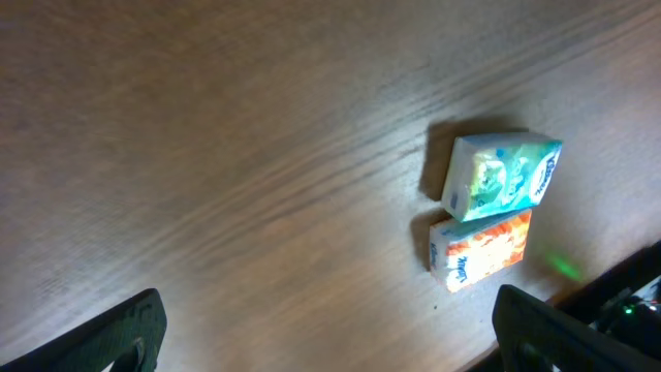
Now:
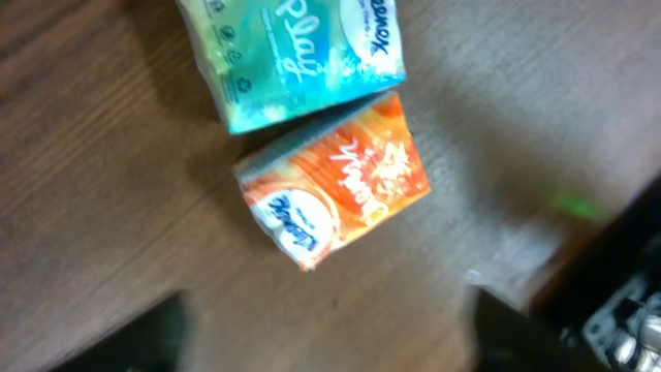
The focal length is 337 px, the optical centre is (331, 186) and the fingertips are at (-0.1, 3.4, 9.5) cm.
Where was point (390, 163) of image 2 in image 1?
[513, 244]
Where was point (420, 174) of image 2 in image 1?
[522, 251]
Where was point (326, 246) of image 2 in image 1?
[469, 282]
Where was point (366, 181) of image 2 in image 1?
[500, 252]
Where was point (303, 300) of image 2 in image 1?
[423, 302]
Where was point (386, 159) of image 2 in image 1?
[513, 242]
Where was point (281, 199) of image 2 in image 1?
[465, 257]
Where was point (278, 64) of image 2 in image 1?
[498, 196]
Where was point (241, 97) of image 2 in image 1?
[476, 208]
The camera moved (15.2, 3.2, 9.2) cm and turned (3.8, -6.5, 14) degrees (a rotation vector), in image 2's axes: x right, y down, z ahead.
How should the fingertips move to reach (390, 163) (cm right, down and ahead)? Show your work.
Same point in image 1: (513, 244)
Lens distortion: small
Corrected for the turn = (513, 244) rotated by (-3.8, 6.5, -14) degrees = (580, 217)
Shift in x = 580 − 390 = 190 px
Pixels from centre = 580 − 331 = 249 px
Depth = (focal length × move right − pixels from centre × move ahead) ÷ shift = (337 × 15.2 − 249 × 9.2) ÷ 190 = (5122.4 − 2290.8) ÷ 190 = 2831.6 ÷ 190 = 14.9 cm
Right of the camera = (x − centre x) × depth ÷ focal length = (390 − 331) × 14.9 ÷ 337 = 2.6 cm
Down from the camera = (y − centre y) × depth ÷ focal length = (163 − 186) × 14.9 ÷ 337 = -1.0 cm
Offset = (right, down, depth) − fingertips = (2.6, -1.0, 14.9) − (-0.1, 3.4, 9.5) = (2.7, -4.4, 5.4) cm
Is that point where the fingertips would close? no
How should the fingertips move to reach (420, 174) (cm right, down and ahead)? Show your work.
Same point in image 1: (522, 251)
Lens distortion: small
Corrected for the turn = (522, 251) rotated by (-3.8, 6.5, -14) degrees = (593, 223)
Shift in x = 593 − 420 = 173 px
Pixels from centre = 593 − 331 = 262 px
Depth = (focal length × move right − pixels from centre × move ahead) ÷ shift = (337 × 15.2 − 262 × 9.2) ÷ 173 = (5122.4 − 2410.4) ÷ 173 = 2712 ÷ 173 = 15.7 cm
Right of the camera = (x − centre x) × depth ÷ focal length = (420 − 331) × 15.7 ÷ 337 = 4.1 cm
Down from the camera = (y − centre y) × depth ÷ focal length = (174 − 186) × 15.7 ÷ 337 = -0.6 cm
Offset = (right, down, depth) − fingertips = (4.1, -0.6, 15.7) − (-0.1, 3.4, 9.5) = (4.2, -4.0, 6.2) cm
Is that point where the fingertips would close? no
